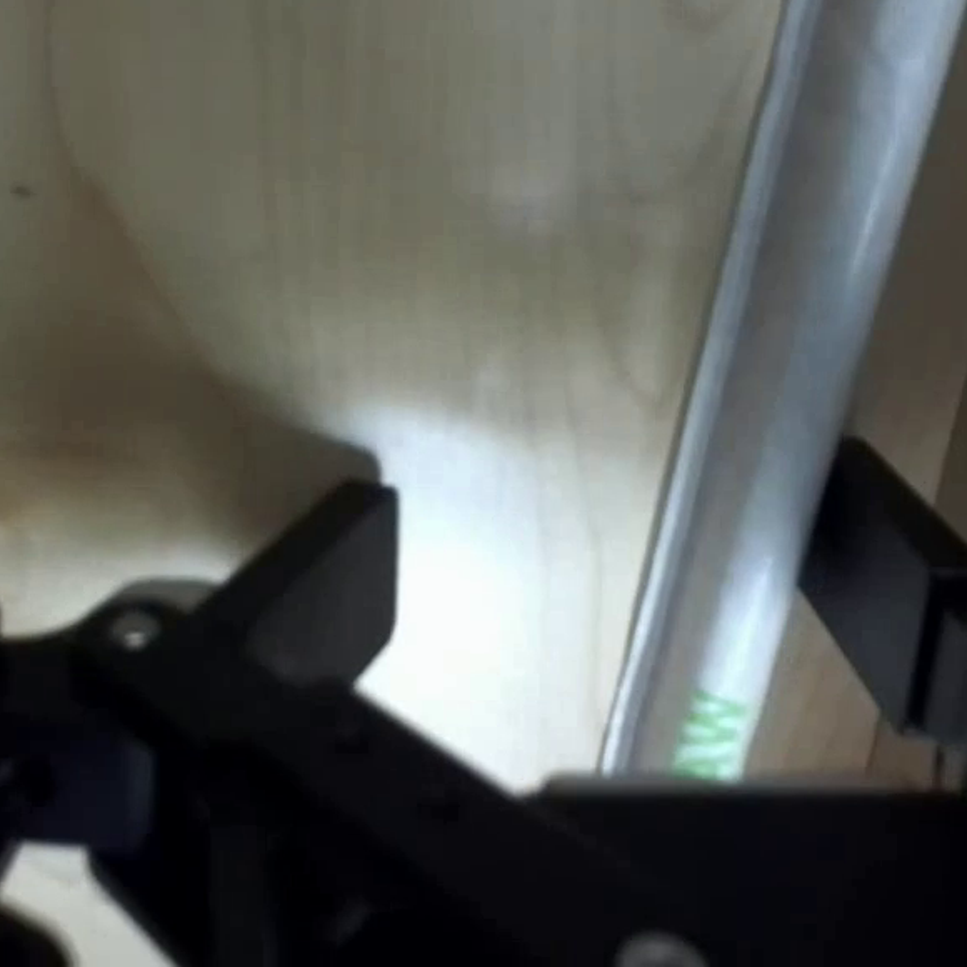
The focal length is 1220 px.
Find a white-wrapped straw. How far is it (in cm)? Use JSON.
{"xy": [829, 240], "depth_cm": 14.0}
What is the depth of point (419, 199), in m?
0.136
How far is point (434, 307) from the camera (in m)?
0.142
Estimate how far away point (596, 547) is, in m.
0.159
